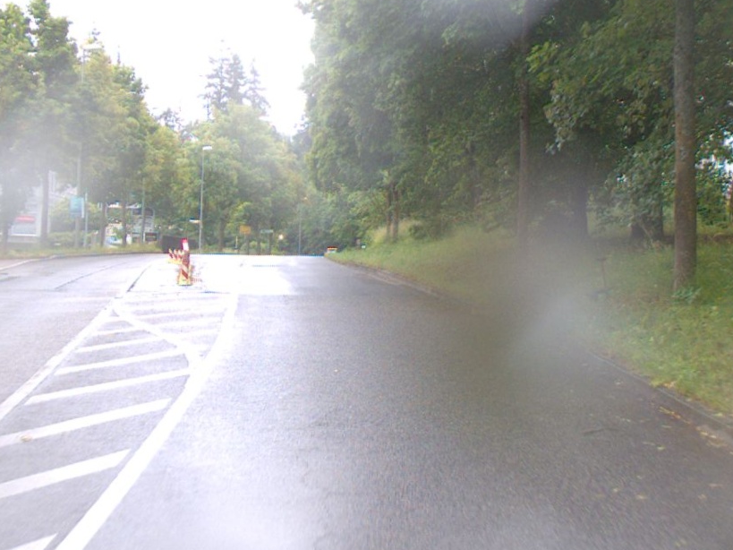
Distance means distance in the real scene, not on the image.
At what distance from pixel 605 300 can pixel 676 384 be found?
695 centimetres

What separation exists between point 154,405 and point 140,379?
1.53 metres

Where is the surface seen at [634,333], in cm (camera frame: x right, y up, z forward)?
(273, -57, 1467)

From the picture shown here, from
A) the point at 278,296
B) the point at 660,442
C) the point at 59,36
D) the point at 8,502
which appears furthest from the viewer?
the point at 59,36

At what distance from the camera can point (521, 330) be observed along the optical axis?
716 inches

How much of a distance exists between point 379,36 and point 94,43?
37.1 m

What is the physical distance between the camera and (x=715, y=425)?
33.0 feet

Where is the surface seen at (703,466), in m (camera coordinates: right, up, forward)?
(2.00, -1.08, 8.58)

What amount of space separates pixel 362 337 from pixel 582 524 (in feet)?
30.5

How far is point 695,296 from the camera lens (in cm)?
1721

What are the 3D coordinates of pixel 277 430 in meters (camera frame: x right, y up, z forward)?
(-0.58, -0.98, 9.66)

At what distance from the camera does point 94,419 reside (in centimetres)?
993

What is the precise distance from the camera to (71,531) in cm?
664

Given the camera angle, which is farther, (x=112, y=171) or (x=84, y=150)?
(x=112, y=171)

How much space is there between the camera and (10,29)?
56547 mm

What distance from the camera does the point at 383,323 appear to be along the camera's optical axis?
18779 mm

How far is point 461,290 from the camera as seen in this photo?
83.6ft

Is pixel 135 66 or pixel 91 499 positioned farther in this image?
pixel 135 66

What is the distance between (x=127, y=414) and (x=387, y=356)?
15.0 feet

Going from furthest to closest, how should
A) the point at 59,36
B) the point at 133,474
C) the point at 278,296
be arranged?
the point at 59,36 → the point at 278,296 → the point at 133,474

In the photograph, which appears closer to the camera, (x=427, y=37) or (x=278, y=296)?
(x=278, y=296)

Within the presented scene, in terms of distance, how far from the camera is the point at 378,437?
964 centimetres

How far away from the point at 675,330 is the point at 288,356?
12.8ft
